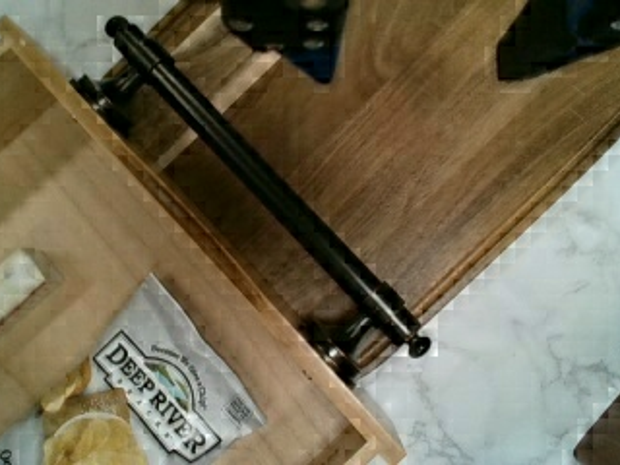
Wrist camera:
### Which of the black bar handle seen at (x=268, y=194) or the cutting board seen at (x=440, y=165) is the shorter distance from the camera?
the black bar handle

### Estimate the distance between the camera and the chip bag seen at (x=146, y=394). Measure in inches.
The chip bag seen at (x=146, y=394) sits about 15.9 inches away.

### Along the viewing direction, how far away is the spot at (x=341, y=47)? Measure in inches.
It's about 18.4 inches away.

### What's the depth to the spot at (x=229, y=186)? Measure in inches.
About 18.1 inches.

